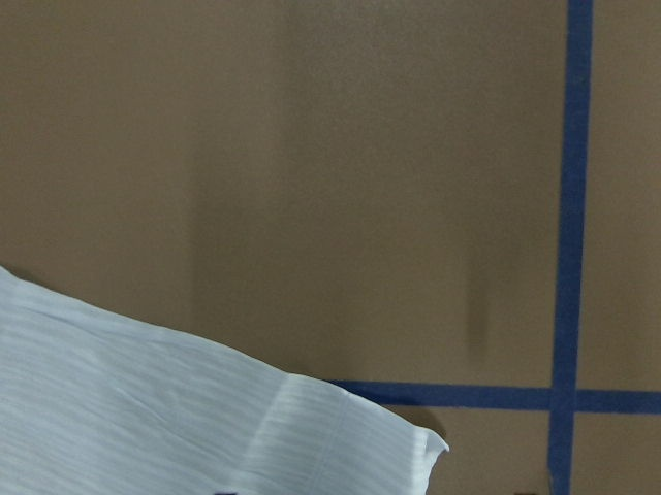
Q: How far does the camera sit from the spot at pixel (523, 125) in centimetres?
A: 19.6 cm from the camera.
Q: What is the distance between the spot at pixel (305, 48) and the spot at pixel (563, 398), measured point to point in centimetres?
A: That's roughly 18.3 cm.
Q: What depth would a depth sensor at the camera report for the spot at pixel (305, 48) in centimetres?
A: About 20.0 cm.
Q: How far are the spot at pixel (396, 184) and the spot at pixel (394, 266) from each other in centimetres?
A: It's about 3.5 cm.
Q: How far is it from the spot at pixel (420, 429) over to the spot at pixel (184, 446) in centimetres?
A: Roughly 10.4 cm.
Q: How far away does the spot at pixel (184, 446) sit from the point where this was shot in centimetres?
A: Maybe 21.1 cm.
